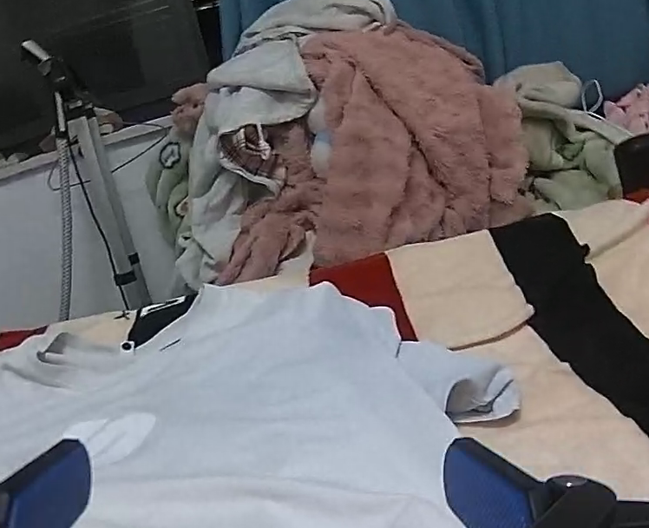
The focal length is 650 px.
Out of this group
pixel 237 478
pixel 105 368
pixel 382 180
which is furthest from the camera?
pixel 382 180

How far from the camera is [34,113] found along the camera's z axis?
1.778m

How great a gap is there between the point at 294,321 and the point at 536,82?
1.270 m

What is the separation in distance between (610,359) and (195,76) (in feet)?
5.287

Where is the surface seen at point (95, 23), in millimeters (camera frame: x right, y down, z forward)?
(-669, -727, 1754)

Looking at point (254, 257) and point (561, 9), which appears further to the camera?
point (561, 9)

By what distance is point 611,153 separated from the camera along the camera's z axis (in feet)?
4.102

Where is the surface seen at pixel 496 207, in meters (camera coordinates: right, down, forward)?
(0.342, -0.114, 1.250)

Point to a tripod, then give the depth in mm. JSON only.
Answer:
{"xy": [85, 190], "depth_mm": 1491}

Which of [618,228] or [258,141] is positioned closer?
[618,228]

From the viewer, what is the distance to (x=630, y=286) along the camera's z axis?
1.822 feet

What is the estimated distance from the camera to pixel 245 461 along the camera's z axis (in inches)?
15.94

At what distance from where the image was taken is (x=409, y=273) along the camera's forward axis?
0.670m

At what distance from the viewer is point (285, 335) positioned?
0.575m

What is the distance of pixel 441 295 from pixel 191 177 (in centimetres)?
88.9

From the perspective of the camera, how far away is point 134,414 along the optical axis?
0.500 meters

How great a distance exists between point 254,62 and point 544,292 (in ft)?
3.095

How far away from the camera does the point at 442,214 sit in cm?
121.5
